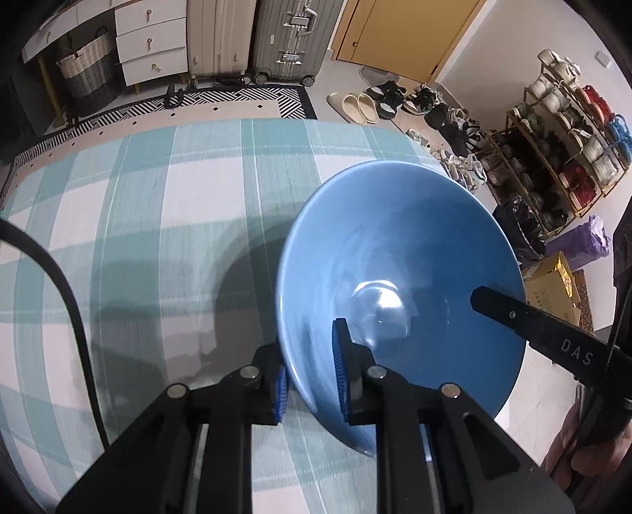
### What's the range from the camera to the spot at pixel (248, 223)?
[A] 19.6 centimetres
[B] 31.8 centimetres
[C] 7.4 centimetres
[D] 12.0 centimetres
A

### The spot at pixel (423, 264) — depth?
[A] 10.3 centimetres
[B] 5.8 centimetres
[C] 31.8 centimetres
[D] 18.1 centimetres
D

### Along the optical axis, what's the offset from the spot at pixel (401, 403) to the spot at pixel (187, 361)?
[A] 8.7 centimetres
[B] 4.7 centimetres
A

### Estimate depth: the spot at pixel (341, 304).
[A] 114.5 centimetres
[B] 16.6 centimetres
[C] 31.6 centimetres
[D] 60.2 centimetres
B

